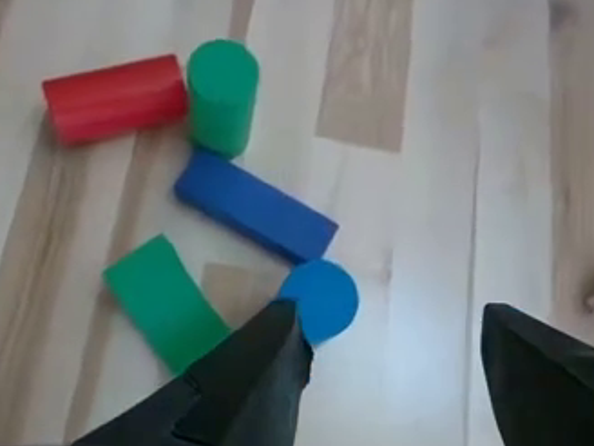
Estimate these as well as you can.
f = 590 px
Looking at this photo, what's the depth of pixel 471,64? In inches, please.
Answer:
13.1 in
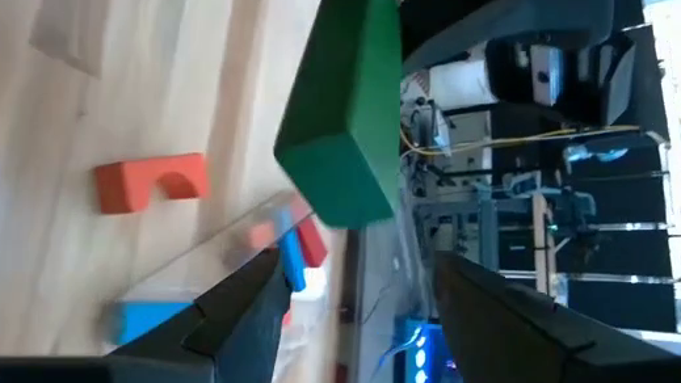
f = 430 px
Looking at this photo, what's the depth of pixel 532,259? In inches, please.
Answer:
118.2 in
